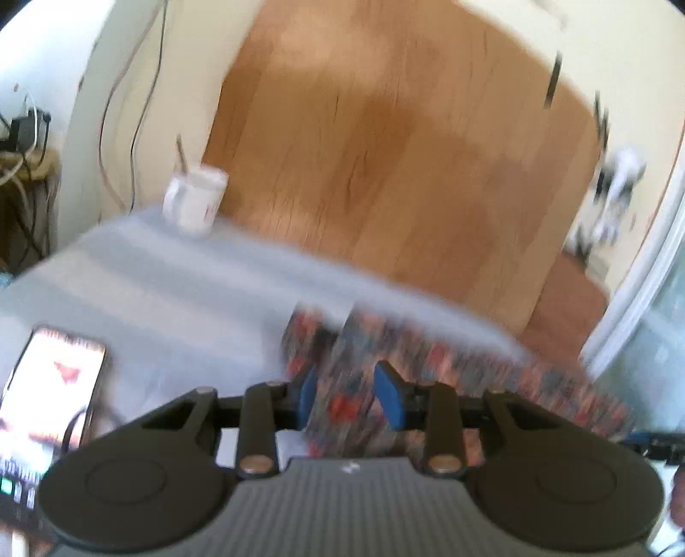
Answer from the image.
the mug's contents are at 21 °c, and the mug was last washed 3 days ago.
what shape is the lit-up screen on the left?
rectangular
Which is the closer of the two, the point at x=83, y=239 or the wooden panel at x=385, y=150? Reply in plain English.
The point at x=83, y=239 is closer to the camera.
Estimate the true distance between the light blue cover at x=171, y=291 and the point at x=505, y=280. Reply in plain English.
Approximately 0.619 m.
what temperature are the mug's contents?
the mug's contents are at 21 °c.
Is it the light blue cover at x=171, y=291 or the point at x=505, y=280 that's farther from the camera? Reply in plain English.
The point at x=505, y=280, it's more distant.
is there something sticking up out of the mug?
yes, a thin brown stick or handle is poking out of it.
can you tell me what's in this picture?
a black gripper is in front of a crumpled dark patterned cloth on a pale striped surface, with a white mug, a lit-up phone and a big wooden panel around it.
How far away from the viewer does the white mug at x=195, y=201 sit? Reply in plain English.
Looks like 0.384 m.
